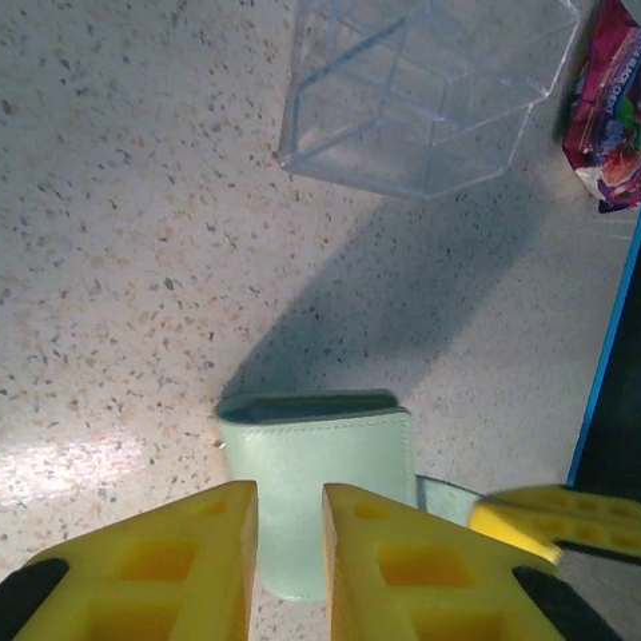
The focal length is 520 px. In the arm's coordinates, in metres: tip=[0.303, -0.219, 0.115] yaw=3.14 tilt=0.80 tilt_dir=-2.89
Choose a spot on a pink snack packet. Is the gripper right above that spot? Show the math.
Pink snack packet: at (617, 114)
Spot straight below the gripper: (59, 361)
Offset right in the image ≈ 0.379 m
Offset up in the image ≈ 0.093 m
Image right, in the arm's axes = (cos(yaw), sin(yaw)) = (cos(3.14), sin(3.14)) = (-1.000, 0.002)
Image up, in the arm's axes = (-sin(yaw), cos(yaw)) = (-0.002, -1.000)
Move = offset right × image right + offset up × image up = 0.379 × (-1.000, 0.002) + 0.093 × (-0.002, -1.000) = (-0.379, -0.092) m
Goal = tip + move = (0.303, -0.219) + (-0.379, -0.092) = (-0.076, -0.311) m
Length of the move = √((-0.379)² + (-0.092)²) = 0.390 m
Lined up (within 0.02 m)? 0.390 ≥ 0.02, so no
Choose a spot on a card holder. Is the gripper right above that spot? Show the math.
Card holder: at (318, 461)
Spot straight below the gripper: (59, 361)
Offset right in the image ≈ 0.073 m
Offset up in the image ≈ -0.048 m
Image right, in the arm's axes = (cos(yaw), sin(yaw)) = (cos(3.14), sin(3.14)) = (-1.000, 0.002)
Image up, in the arm's axes = (-sin(yaw), cos(yaw)) = (-0.002, -1.000)
Move = offset right × image right + offset up × image up = 0.073 × (-1.000, 0.002) + (-0.048) × (-0.002, -1.000) = (-0.073, 0.048) m
Goal = tip + move = (0.303, -0.219) + (-0.073, 0.048) = (0.230, -0.171) m
Length of the move = √((-0.073)² + 0.048²) = 0.087 m
Lined up (within 0.02 m)? 0.087 ≥ 0.02, so no
